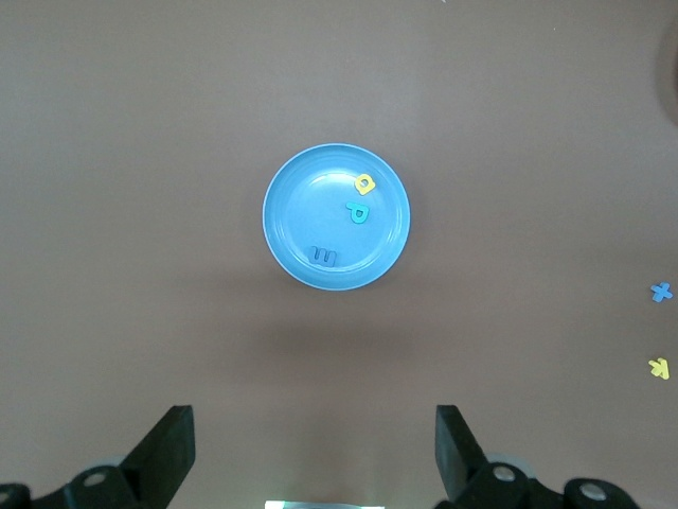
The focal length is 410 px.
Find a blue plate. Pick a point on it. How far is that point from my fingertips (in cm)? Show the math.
Where the fingertips would meet: at (316, 414), depth ≈ 16.4 cm
Blue plate: at (297, 212), depth ≈ 56.3 cm
Ahead = object depth − fingertip depth = 56.3 − 16.4 = 39.9 cm
Right of the fingertips ≈ -5.2 cm
Down from the fingertips ≈ -12.6 cm
Straight-line distance = √(ahead² + right² + down²) = √(39.9² + (-5.2)² + (-12.6)²) = 42.2 cm
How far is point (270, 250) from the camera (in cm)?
58.3
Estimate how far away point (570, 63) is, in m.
0.536
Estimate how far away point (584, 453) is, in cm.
64.9
